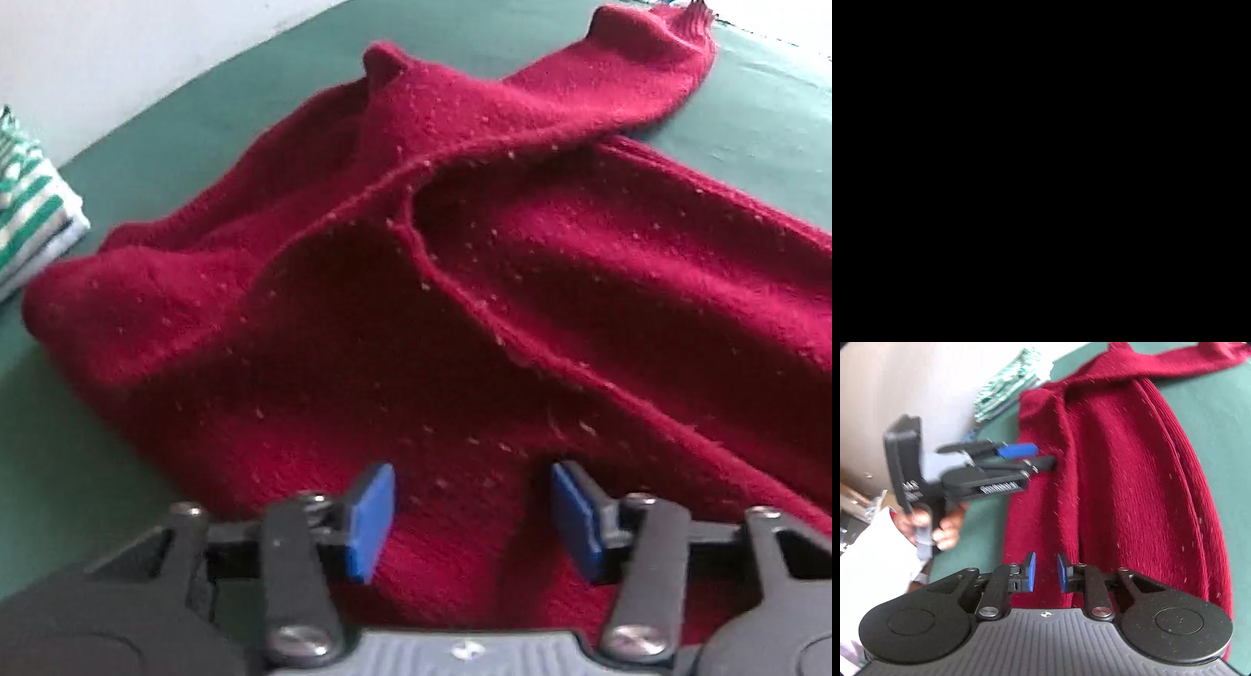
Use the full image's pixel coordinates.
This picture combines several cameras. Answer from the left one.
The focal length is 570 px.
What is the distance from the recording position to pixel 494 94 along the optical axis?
24.5cm

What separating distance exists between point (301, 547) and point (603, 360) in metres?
0.115

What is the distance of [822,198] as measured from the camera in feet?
0.719

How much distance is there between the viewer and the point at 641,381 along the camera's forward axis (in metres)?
0.160

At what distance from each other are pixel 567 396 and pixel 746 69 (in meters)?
0.318

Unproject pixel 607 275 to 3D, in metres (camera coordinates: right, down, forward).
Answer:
(0.062, -0.020, 0.176)

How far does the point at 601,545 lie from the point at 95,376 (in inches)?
7.61

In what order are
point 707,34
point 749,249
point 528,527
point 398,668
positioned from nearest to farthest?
1. point 398,668
2. point 528,527
3. point 749,249
4. point 707,34

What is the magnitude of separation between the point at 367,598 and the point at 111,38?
49.5 cm

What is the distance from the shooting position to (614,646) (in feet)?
0.182

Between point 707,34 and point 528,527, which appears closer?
point 528,527

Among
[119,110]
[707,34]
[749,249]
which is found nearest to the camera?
[749,249]

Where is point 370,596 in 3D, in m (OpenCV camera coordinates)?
(-0.013, 0.067, 0.137)

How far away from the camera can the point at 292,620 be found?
63mm

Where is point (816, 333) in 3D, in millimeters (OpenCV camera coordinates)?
(124, -1, 146)

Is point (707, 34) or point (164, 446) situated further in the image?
point (707, 34)

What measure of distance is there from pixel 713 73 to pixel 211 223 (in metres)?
0.326

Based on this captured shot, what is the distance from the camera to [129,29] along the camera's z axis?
0.408 metres

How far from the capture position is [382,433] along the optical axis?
161 millimetres

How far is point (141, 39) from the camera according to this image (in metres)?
0.421

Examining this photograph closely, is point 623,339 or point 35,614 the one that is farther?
point 623,339

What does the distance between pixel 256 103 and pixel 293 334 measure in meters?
0.284

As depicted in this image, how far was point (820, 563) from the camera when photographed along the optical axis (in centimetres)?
6.7
